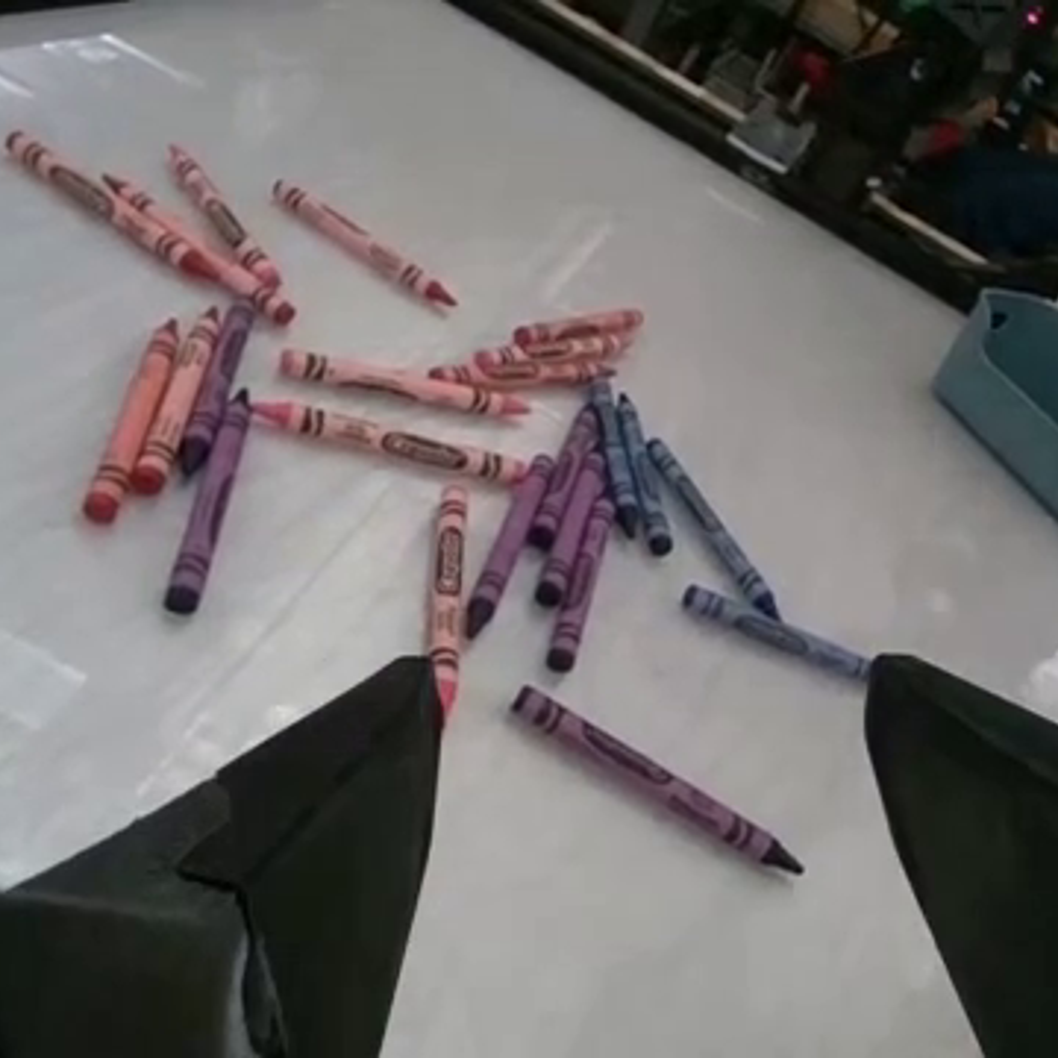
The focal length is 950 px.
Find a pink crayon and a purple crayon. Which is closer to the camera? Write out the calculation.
Pink crayon: pixel (339, 230), depth: about 36.6 cm
Purple crayon: pixel (553, 721), depth: about 24.0 cm
Compare the depths: 24.0 < 36.6
Closer: purple crayon
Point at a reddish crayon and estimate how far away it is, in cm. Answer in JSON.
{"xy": [157, 362], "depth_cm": 25.8}
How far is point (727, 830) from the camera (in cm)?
24.0
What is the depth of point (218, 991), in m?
0.056
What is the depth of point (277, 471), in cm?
26.4
